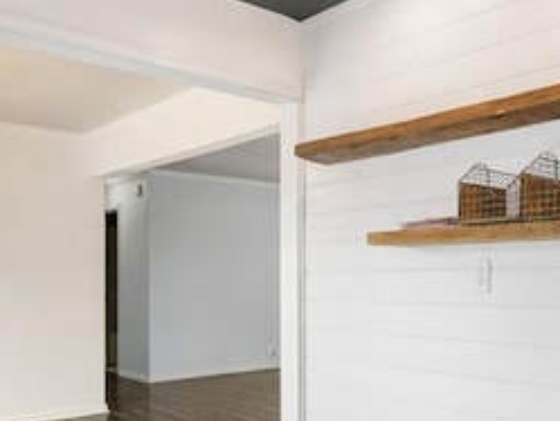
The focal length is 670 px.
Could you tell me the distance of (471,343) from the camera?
2.62 meters

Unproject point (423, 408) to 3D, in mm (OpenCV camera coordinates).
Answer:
(635, 877, 2836)

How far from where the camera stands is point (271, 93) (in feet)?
11.9

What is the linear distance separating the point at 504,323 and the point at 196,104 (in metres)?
3.29

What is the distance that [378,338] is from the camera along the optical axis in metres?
3.11

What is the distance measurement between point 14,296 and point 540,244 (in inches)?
215

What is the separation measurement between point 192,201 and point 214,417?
11.5ft

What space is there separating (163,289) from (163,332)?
1.77 ft

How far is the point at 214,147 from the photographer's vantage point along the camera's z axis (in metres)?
5.11

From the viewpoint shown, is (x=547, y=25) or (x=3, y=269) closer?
(x=547, y=25)

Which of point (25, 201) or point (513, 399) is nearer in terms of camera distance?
point (513, 399)

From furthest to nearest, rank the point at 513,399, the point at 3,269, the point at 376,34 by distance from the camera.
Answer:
the point at 3,269 → the point at 376,34 → the point at 513,399

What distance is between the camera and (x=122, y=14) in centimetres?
318

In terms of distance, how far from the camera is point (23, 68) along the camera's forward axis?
4.91 m

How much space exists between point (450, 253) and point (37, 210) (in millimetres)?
5005

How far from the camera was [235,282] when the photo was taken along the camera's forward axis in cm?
947

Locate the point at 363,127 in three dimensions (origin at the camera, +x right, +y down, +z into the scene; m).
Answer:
(0.42, -0.40, 3.30)

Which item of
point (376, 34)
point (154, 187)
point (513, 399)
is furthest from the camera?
point (154, 187)

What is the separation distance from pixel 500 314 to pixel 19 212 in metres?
5.30

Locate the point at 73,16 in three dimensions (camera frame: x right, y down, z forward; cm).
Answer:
(-80, -77, 306)

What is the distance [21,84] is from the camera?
532cm

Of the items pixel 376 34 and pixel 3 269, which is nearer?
pixel 376 34

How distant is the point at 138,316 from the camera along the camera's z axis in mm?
8988
